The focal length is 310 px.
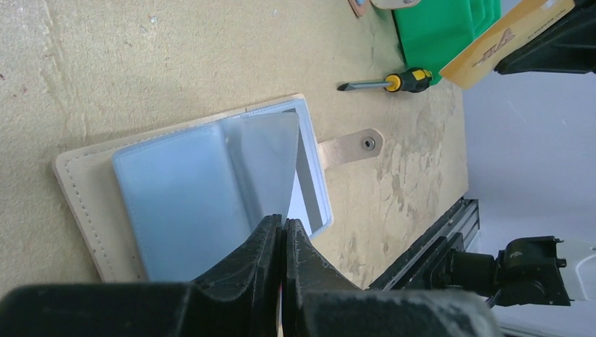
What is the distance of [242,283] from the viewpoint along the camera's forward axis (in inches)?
2.81

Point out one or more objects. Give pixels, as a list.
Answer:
- clear plastic sleeve [267,159]

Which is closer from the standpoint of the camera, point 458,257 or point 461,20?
point 461,20

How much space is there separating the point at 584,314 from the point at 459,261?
1.337ft

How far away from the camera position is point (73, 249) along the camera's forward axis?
119 mm

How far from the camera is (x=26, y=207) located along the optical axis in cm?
10.9

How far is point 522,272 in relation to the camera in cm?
39.0

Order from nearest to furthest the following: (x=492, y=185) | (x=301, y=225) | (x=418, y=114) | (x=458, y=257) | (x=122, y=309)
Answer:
(x=122, y=309) < (x=301, y=225) < (x=418, y=114) < (x=458, y=257) < (x=492, y=185)

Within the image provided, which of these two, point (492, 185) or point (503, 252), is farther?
point (492, 185)

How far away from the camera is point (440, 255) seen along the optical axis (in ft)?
1.536

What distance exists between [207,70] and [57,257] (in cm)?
11.0

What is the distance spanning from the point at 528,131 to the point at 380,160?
1.643ft

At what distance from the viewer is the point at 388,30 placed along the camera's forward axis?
1.189ft

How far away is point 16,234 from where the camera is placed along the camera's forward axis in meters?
0.107

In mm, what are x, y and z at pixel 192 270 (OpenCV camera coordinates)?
(-50, 49, 148)

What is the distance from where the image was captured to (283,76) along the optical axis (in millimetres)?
217

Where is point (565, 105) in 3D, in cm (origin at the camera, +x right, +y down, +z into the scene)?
(52.1, -12.1, 59.5)

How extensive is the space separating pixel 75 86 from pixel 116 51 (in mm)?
23
